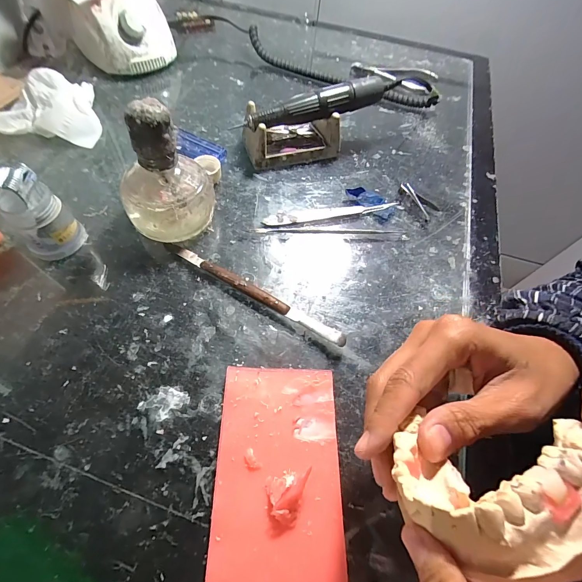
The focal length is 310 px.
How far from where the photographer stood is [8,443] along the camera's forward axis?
7.37 inches

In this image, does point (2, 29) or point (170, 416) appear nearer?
point (170, 416)

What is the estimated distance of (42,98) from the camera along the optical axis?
1.055 feet

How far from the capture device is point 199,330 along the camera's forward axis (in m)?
0.234

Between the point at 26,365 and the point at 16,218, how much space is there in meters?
0.107

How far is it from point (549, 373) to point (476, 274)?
14.0 cm

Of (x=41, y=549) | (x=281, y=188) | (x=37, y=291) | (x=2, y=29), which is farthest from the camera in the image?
(x=2, y=29)

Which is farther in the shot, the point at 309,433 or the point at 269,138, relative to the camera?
the point at 269,138

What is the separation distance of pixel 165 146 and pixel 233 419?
0.649ft

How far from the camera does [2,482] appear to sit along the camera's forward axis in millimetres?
177

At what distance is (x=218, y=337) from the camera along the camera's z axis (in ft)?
0.765

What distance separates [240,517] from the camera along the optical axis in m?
0.178

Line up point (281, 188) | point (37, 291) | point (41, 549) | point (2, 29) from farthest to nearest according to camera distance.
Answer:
point (2, 29) → point (281, 188) → point (37, 291) → point (41, 549)

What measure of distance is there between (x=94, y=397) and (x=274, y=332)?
132mm

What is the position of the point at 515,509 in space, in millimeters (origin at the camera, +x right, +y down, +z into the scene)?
(66, 65, 96)

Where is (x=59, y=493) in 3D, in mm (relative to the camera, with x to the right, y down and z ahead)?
(-138, 121, 178)

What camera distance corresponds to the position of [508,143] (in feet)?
2.519

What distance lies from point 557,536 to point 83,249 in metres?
0.328

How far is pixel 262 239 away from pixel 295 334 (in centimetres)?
9.8

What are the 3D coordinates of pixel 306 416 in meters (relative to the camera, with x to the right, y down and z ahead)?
(0.009, 0.085, 0.210)

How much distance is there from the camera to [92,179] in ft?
0.983

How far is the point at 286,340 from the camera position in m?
0.238

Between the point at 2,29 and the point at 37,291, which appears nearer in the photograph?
the point at 37,291
